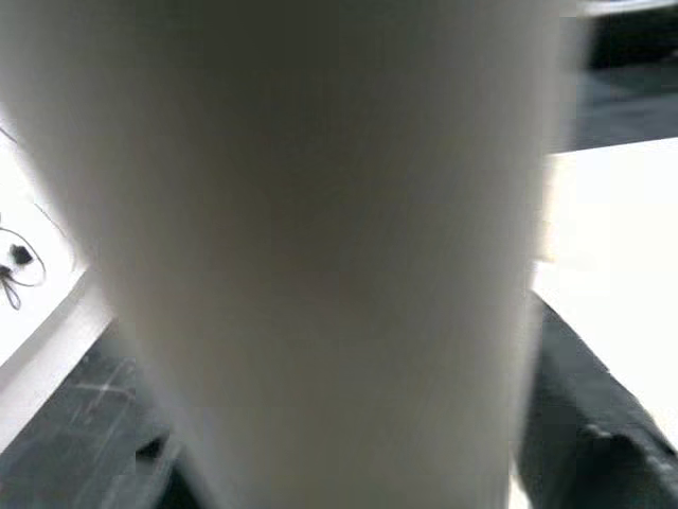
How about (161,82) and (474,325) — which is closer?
(161,82)

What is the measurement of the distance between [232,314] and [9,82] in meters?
0.03

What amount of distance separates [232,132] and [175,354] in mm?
31

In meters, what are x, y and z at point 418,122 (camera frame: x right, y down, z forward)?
(0.008, -0.014, 0.047)

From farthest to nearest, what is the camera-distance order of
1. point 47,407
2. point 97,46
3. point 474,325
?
1. point 47,407
2. point 474,325
3. point 97,46

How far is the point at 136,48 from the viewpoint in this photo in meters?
0.04

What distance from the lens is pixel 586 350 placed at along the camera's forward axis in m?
0.07

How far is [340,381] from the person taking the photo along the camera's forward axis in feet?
0.20

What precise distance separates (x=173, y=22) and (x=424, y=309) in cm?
4.2

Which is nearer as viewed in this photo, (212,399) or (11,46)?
(11,46)

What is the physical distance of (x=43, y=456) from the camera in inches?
9.48

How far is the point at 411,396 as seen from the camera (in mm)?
63

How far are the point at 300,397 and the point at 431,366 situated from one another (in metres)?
0.02

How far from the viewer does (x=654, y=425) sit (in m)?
0.06

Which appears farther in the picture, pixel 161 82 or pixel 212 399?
pixel 212 399

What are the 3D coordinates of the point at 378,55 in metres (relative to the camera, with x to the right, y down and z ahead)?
(0.004, -0.020, 0.045)

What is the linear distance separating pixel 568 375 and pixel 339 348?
0.125 ft

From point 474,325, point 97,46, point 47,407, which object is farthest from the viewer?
point 47,407

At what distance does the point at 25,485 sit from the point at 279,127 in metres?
0.28

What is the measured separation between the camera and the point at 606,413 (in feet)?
0.20

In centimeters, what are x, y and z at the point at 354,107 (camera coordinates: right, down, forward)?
(0.1, -1.5, 4.6)

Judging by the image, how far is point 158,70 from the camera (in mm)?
36

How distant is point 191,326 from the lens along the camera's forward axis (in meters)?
0.05
